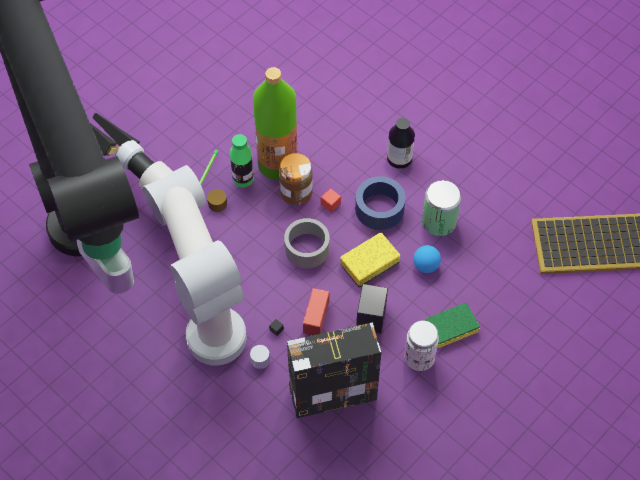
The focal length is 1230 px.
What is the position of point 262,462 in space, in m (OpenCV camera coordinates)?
(-0.109, 0.423, 2.330)

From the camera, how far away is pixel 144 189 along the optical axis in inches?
98.86

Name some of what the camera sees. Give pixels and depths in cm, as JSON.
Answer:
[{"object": "bottle", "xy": [400, 144], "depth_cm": 260.5}, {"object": "jar", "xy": [295, 179], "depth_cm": 254.8}]

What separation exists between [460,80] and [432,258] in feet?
1.688

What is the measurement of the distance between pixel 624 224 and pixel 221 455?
3.199 ft

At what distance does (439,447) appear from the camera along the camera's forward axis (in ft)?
7.695

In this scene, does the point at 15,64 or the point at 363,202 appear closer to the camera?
the point at 15,64

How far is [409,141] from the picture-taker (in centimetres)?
260.6

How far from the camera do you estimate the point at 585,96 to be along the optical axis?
278.4 cm

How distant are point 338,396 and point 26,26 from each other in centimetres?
90.9

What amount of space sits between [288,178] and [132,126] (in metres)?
0.421

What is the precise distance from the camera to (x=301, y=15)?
114.57 inches

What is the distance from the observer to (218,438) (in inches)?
92.72

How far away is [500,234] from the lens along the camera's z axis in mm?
2593

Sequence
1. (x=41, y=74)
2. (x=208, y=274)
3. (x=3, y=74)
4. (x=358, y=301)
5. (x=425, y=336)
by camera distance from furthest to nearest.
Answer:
(x=3, y=74) > (x=358, y=301) > (x=425, y=336) > (x=208, y=274) > (x=41, y=74)

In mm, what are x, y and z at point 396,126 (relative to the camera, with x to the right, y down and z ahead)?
(161, -239, 2586)

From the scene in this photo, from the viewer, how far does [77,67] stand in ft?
9.279

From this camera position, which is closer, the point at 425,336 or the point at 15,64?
the point at 15,64
